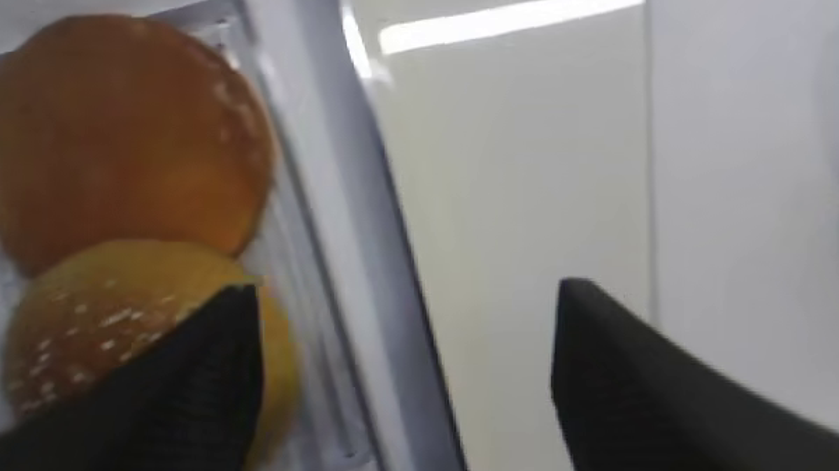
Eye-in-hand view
Question: alignment move for the sesame bun at pixel (122, 132)?
Answer: left by 8.8 cm; up by 1.0 cm

Question: How much further along its pointing direction must the tool tip go to reach the level of the sesame bun at pixel (122, 132)?
Answer: roughly 10.9 cm

